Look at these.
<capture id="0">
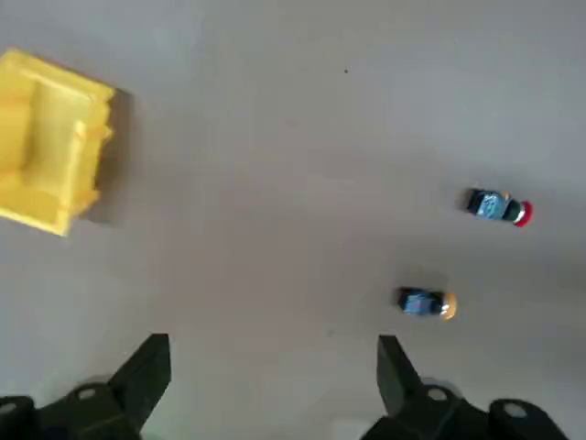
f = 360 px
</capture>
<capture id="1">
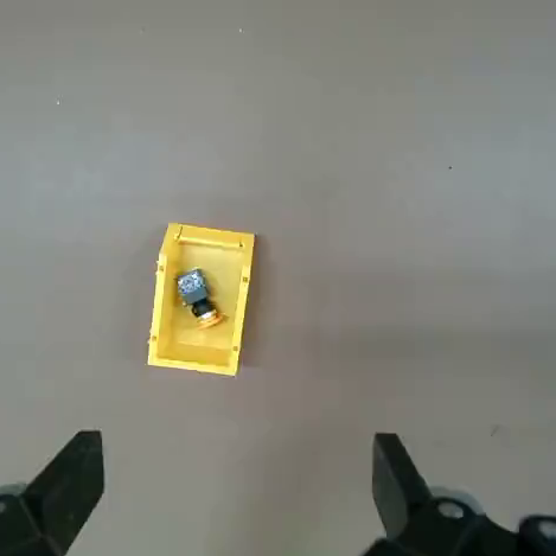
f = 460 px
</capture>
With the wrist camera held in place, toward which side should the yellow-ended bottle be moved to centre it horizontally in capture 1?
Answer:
Right.
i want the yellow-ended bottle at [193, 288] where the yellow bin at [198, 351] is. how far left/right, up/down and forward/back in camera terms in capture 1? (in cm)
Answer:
Right 0.3 cm / down 8.6 cm / forward 2.1 cm.
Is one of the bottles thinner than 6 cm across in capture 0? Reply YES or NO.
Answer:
YES.
